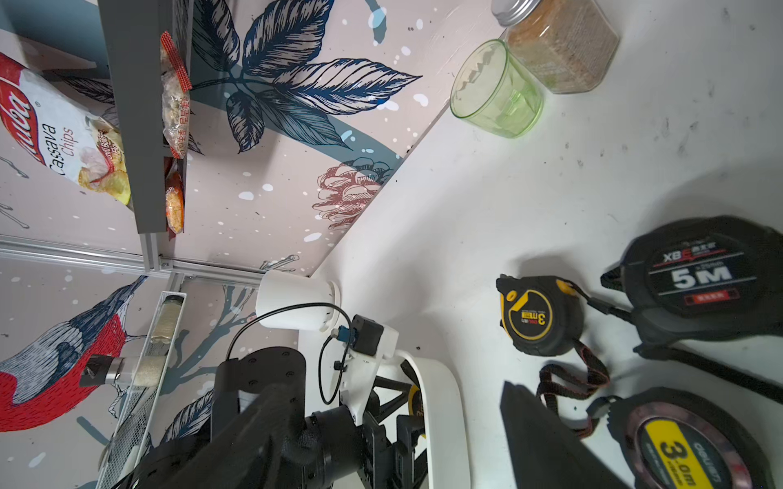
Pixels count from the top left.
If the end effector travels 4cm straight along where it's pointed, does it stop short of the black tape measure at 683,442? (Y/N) N
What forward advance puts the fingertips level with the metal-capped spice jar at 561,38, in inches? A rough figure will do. 8in
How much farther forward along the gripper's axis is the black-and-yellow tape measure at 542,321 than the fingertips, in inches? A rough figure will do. 4in
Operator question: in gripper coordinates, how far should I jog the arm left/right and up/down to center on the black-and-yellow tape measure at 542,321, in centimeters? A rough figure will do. 12cm right, 7cm down
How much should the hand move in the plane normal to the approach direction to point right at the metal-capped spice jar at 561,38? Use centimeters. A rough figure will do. 13cm right, 13cm up
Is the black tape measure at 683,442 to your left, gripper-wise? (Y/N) N
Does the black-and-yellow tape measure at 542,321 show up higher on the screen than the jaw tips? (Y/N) Y
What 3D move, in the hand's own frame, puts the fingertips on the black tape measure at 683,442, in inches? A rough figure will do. 6in right, 3in down, 1in forward
